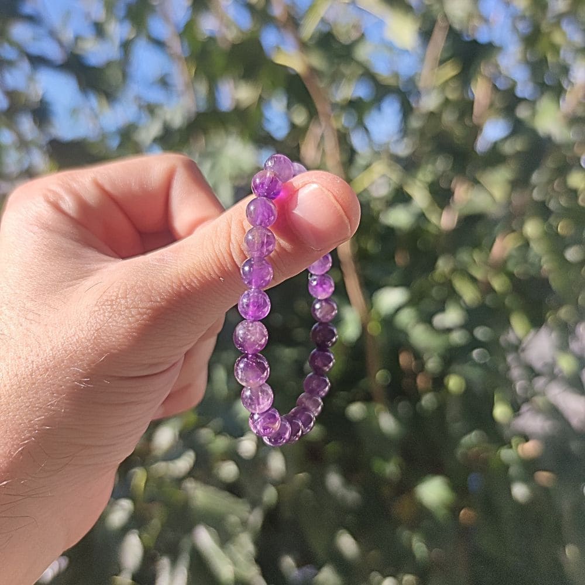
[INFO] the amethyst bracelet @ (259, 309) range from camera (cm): 19
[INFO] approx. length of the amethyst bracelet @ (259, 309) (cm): 6
